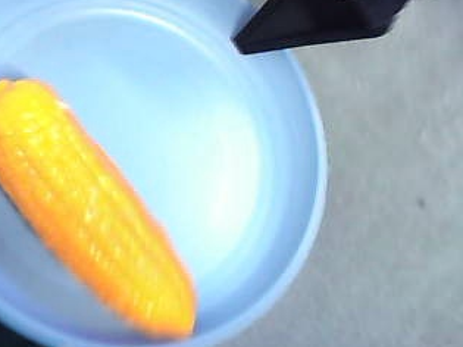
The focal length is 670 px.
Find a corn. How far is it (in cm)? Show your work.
Pixel: (41, 156)
Opposite edges: (46, 244), (126, 181)
Size in the image = sqrt((126 - 46)^2 + (244 - 181)^2) = 102 px
Physical size: about 4.9 cm
Distance = focal length * physical size / size in the image = 670 * 4.9 / 102 = 32.2 cm
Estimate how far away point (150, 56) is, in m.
0.378
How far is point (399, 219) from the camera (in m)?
0.436
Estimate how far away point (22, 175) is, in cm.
30.9
